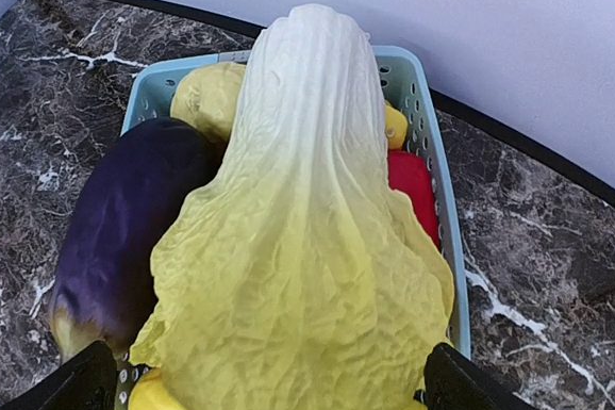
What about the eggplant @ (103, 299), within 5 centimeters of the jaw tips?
no
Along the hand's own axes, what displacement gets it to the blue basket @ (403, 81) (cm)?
Head 9.7 centimeters to the right, 4.8 centimeters up and 19.5 centimeters forward.
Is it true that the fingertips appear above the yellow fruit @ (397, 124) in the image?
No.
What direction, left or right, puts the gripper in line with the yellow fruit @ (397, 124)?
I'm going with right.
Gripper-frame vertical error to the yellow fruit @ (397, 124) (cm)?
A correction of 2.9 centimeters up.
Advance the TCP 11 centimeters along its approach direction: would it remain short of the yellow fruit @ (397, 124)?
yes
